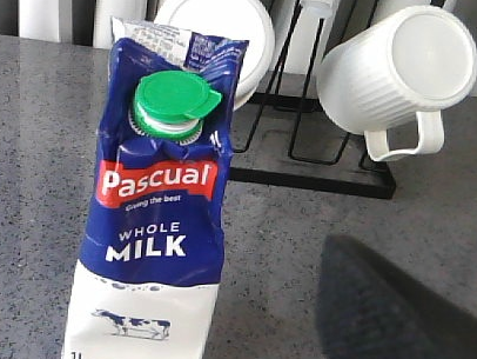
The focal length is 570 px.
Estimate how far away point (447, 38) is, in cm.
41.0
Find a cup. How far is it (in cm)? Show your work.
Location: (411, 65)
Edge pixels: (371, 27), (441, 147)
Apparent size = sqrt((441 - 371)^2 + (147 - 27)^2) = 139 px
Real size: about 9.8 cm
Depth = focal length * real size / apparent size = 570 * 9.8 / 139 = 40.2 cm
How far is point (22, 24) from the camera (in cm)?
64.0
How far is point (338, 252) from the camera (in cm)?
10.0
